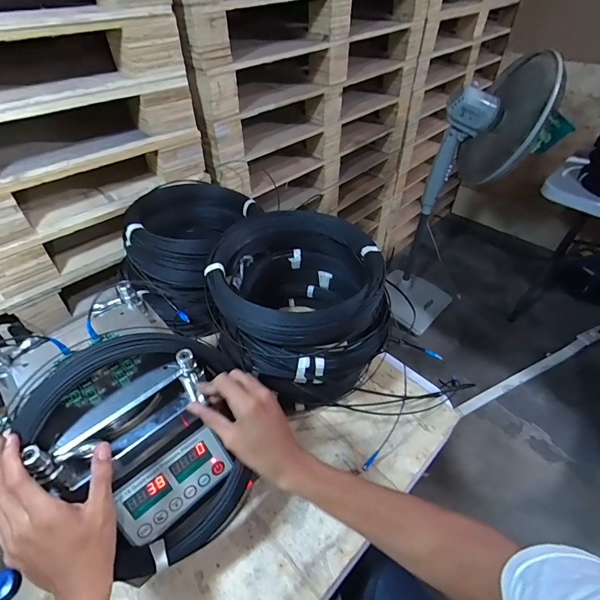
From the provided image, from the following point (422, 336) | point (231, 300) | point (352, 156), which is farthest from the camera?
point (422, 336)

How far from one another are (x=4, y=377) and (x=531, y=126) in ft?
4.60

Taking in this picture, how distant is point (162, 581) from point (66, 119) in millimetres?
1056

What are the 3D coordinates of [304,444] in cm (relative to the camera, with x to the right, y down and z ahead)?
(0.8, 26.9, 66.6)

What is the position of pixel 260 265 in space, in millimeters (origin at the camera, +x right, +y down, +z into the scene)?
(-82, -71, 742)

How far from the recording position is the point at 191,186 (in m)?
0.91

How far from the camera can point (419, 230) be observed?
1724mm

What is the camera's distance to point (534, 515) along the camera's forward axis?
128.0 centimetres

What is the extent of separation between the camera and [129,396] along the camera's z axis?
17.26 inches

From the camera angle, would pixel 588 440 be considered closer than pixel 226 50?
No

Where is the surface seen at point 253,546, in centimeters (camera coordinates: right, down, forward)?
(-7.2, 37.9, 55.1)

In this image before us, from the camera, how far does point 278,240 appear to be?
30.88 inches

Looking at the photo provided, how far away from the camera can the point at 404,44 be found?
130.0 cm

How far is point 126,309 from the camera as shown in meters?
0.54

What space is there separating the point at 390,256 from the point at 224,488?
1890 millimetres

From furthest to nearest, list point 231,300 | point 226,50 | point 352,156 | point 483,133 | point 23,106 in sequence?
point 352,156
point 483,133
point 226,50
point 23,106
point 231,300

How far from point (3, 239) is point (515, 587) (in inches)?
39.21

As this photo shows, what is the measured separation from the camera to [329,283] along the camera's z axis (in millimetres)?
805

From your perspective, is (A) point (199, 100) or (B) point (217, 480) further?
(A) point (199, 100)

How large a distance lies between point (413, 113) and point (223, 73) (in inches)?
39.60

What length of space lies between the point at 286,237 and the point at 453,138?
0.89m

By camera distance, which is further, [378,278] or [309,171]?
[309,171]

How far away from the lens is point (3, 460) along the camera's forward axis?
0.35 metres
